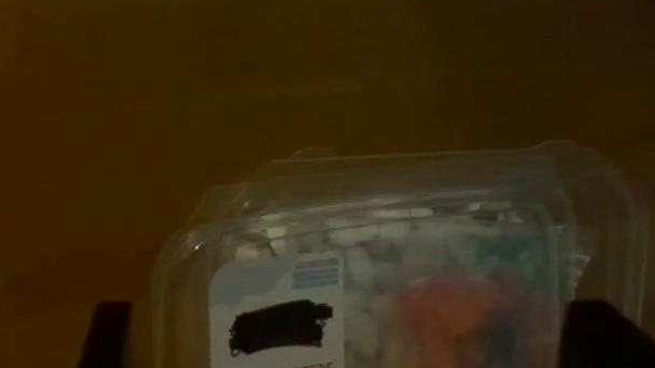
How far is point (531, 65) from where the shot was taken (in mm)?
392

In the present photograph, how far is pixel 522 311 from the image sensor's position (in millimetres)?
348

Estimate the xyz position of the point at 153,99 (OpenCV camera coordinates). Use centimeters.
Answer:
(-7.0, -3.4, 31.7)

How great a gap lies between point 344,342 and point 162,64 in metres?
0.132

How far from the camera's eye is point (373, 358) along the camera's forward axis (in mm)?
318

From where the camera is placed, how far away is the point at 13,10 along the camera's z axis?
0.291m

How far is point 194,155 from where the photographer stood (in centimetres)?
32.6

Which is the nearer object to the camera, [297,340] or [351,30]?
[297,340]

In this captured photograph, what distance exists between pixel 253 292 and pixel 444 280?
9.8cm

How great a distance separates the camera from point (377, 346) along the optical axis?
0.320 m

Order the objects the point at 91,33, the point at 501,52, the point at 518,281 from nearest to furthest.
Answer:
the point at 91,33, the point at 518,281, the point at 501,52

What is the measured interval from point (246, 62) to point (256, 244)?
0.300ft

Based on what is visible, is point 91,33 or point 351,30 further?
point 351,30

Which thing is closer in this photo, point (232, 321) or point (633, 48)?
point (232, 321)

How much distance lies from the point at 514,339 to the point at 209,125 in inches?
6.10

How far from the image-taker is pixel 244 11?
330 millimetres

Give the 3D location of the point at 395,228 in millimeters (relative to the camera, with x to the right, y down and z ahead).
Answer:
(27, 18, 332)

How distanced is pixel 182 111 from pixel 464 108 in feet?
0.435

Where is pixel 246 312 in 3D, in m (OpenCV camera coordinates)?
(-0.028, 0.044, 0.268)

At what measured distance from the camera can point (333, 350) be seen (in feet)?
0.943

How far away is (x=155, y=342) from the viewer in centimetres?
32.1

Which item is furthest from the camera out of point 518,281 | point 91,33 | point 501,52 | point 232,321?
point 501,52

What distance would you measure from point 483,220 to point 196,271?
0.433 feet
